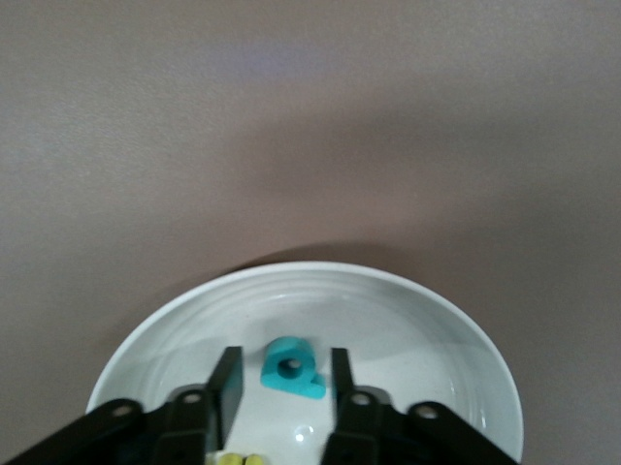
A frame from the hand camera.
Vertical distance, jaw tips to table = 2.0 centimetres
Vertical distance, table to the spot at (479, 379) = 1.6 centimetres
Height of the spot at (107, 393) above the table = 2.4 centimetres
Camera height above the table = 16.3 centimetres
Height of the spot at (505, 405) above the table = 2.2 centimetres
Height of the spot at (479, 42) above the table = 0.0 centimetres
